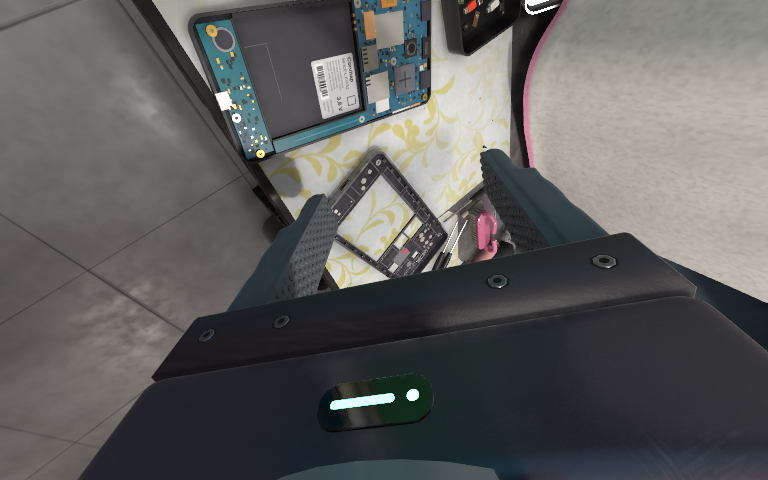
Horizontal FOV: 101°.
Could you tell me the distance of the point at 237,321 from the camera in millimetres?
81

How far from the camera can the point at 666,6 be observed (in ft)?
0.617

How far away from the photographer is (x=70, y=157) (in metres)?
0.648

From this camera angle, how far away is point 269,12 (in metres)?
0.149

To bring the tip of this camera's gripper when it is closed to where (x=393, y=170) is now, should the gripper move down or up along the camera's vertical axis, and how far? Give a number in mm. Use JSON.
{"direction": "up", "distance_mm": 26}

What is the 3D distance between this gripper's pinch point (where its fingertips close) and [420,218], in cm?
11.7

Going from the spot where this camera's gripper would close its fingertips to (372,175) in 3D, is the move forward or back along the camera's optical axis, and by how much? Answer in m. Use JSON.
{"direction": "forward", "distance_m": 0.055}

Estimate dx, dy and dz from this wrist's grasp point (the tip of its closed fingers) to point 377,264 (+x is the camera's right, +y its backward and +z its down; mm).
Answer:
(-17, -107, 50)

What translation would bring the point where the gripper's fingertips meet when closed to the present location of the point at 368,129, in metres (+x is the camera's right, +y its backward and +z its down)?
(-0.022, -0.035, -0.049)

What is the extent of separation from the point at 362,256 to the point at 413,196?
68 mm

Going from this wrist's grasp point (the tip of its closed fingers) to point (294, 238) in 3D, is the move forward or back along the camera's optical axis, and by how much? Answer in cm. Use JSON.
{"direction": "back", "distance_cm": 4.1}

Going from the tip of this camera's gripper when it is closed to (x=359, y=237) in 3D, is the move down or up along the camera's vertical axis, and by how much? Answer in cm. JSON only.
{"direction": "down", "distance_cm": 2.5}

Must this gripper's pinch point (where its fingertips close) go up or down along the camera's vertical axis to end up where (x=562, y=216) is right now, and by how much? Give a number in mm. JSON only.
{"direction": "down", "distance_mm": 20}

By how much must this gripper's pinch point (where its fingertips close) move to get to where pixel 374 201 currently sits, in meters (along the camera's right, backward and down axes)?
(-0.019, -0.070, -0.003)

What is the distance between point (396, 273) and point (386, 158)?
12.4 cm

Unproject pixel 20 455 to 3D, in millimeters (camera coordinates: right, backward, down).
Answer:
(-983, -860, 583)

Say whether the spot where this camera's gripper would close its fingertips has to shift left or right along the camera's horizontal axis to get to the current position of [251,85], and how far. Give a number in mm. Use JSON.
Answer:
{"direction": "left", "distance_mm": 78}

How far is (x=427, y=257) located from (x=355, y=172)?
0.144 m

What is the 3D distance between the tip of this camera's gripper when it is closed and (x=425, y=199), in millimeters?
111

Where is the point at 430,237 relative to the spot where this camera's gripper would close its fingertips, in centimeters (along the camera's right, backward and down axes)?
(3.6, -13.8, 2.5)
